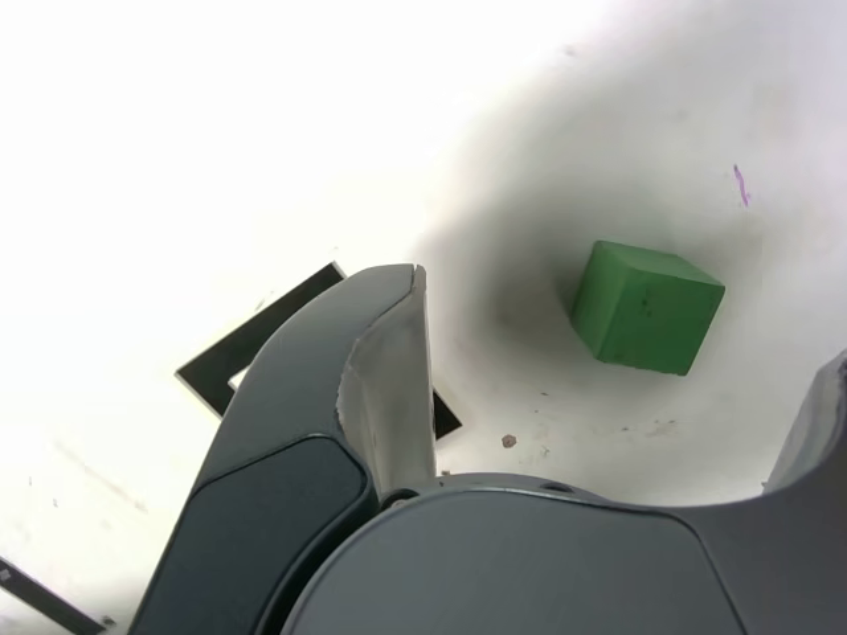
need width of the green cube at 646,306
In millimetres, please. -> approx. 55 mm
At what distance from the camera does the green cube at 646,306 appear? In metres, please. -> approx. 0.196 m
